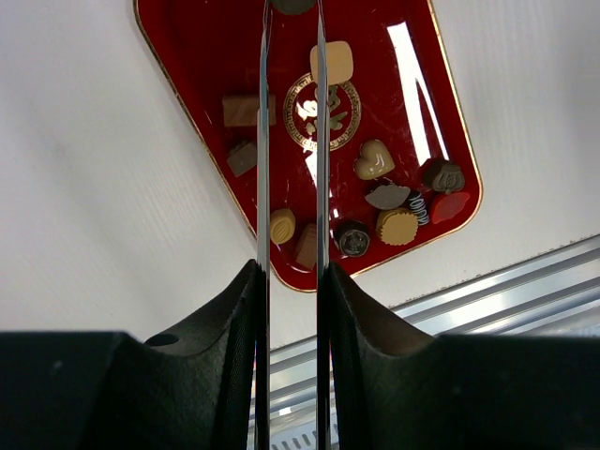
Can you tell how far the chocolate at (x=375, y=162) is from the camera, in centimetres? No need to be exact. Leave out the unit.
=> 26
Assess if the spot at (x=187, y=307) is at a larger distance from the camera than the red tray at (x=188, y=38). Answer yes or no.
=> Yes.
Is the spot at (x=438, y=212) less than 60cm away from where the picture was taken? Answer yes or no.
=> Yes.
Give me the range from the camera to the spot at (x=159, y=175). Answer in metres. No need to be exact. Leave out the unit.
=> 0.27
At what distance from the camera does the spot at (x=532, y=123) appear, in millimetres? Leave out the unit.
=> 274
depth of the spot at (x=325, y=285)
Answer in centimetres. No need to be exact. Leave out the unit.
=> 12
